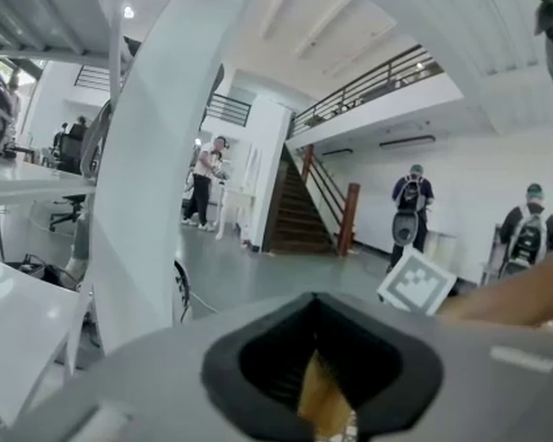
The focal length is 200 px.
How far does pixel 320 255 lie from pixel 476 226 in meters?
2.538

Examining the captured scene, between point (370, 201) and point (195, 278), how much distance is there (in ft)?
12.046

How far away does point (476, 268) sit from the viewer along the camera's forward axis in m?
2.117

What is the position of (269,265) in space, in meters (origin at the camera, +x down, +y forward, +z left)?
(0.504, 2.243, 0.085)

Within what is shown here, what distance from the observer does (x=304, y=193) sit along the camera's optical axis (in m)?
4.021

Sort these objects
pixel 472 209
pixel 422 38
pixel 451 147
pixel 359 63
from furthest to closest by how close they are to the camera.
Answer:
1. pixel 359 63
2. pixel 451 147
3. pixel 472 209
4. pixel 422 38

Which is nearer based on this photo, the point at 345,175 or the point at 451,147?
the point at 451,147

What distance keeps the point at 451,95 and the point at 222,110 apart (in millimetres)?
4993

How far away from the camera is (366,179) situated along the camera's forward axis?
4049mm

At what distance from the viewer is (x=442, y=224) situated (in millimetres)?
2643

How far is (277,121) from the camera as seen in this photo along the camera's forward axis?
2609 mm

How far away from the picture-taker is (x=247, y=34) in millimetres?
4214

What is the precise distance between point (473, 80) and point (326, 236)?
3.051 meters

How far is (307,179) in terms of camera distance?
14.605 feet

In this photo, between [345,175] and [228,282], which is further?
[345,175]

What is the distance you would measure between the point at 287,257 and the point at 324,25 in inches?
206.76

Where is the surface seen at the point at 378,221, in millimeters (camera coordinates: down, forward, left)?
(32, 3754, -2083)

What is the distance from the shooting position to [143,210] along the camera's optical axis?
0.488 m

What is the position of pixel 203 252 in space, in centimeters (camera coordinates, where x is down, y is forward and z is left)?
(35.9, 222.0, 81.8)

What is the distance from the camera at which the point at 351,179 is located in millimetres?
4414

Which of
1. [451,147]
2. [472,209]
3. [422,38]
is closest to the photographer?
[422,38]

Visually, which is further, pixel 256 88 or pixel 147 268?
pixel 256 88

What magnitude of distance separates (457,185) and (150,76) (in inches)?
151.74
